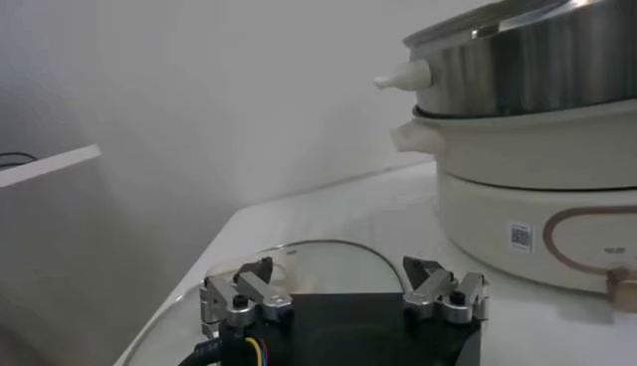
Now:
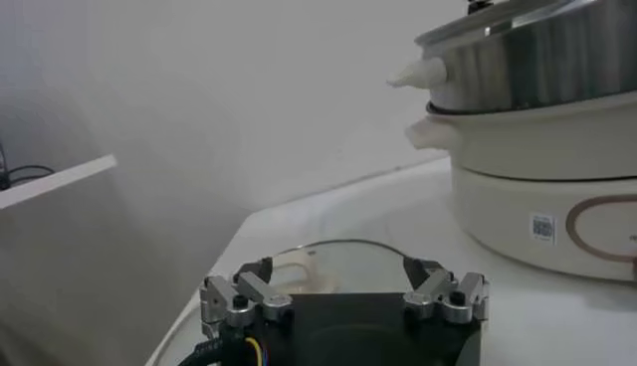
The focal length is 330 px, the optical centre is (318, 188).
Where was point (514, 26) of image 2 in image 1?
[501, 29]
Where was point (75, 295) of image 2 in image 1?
[53, 286]
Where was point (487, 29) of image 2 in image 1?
[474, 32]
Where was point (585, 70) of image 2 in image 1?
[569, 78]
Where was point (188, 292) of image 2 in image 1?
[167, 290]
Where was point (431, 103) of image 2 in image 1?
[418, 107]
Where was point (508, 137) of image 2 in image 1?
[491, 143]
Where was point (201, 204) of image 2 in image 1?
[186, 198]
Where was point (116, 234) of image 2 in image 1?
[98, 225]
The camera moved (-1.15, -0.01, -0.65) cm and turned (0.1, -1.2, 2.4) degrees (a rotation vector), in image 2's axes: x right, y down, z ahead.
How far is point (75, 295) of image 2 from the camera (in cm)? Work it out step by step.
Same point in image 1: (53, 286)
Lens distortion: small
With the camera's turn undone = (53, 286) rotated by (-0.1, 1.2, -2.4) degrees = (68, 296)
Parallax in x = 68 - 75 = -7 px, too small to triangulate
Estimated depth ≈ 83.4 cm
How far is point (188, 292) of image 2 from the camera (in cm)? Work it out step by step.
Same point in image 1: (167, 290)
Lens distortion: small
With the camera's turn undone = (167, 290) rotated by (-0.1, 1.2, -2.4) degrees = (180, 296)
Parallax in x = 180 - 188 = -8 px, too small to triangulate
Estimated depth ≈ 81.0 cm
